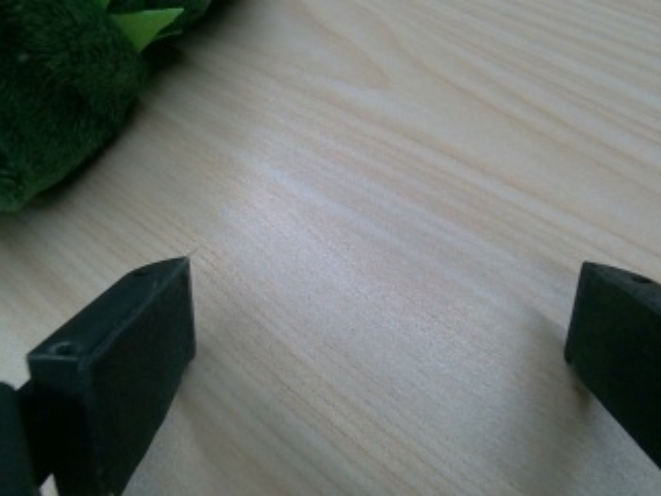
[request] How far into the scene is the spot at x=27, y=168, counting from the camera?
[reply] 10.7 cm
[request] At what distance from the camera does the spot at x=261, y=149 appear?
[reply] 13.0 cm
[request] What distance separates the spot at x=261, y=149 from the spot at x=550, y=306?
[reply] 8.7 cm
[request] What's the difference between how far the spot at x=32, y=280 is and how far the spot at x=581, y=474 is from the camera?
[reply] 2.3 cm
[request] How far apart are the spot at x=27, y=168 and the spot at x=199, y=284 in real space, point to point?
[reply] 4.9 cm
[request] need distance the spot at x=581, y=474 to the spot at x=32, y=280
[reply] 13.1 cm
